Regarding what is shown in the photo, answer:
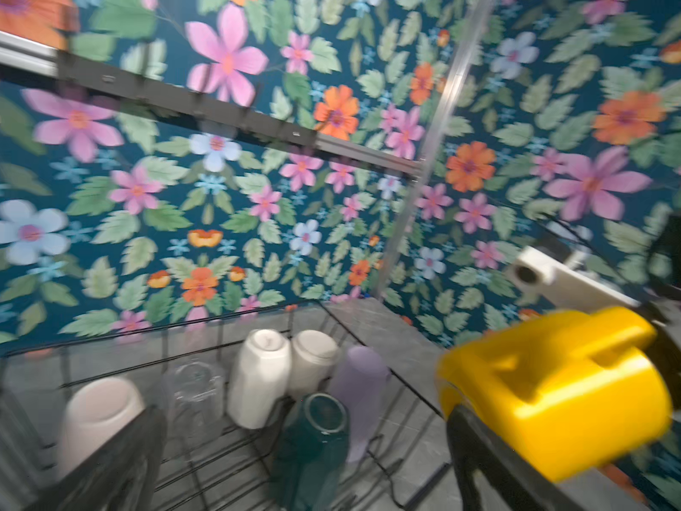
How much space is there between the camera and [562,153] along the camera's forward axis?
0.667m

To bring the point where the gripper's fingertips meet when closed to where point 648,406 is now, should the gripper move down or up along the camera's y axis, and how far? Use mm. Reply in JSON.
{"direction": "down", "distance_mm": 22}

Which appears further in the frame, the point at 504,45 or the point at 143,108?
the point at 504,45

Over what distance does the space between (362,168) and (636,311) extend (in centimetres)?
59.9

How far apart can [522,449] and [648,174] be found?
0.676m

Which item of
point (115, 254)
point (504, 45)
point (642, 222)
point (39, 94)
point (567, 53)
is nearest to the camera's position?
point (39, 94)

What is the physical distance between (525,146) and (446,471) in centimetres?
66.3

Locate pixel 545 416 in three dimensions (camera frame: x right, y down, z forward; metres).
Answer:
(0.098, 0.073, 0.148)

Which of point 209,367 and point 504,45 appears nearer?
point 209,367

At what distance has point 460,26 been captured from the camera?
2.533 feet

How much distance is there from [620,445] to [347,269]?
0.710 metres

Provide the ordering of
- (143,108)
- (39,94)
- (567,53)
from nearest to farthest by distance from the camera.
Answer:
(39,94) < (143,108) < (567,53)

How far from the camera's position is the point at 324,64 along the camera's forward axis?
55.5 centimetres

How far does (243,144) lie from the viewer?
1.690 feet

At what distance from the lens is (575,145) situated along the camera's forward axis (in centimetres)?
65.4

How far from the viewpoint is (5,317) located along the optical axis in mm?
368

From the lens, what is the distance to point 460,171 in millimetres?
822

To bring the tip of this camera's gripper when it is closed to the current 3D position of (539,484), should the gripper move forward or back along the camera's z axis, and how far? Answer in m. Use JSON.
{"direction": "back", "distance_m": 0.028}

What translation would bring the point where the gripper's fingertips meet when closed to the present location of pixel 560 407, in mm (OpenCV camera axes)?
(116, 18, 56)

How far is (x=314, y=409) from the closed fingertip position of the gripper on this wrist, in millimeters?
241

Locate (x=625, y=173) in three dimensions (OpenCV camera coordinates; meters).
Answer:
(0.532, -0.144, 0.601)

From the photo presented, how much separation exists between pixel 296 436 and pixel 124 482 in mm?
256

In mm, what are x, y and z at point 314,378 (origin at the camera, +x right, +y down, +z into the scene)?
(-42, 176, 432)

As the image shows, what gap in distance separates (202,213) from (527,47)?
32.14 inches

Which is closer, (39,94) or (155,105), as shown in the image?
(39,94)

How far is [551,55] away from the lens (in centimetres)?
68.8

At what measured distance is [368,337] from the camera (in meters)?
0.740
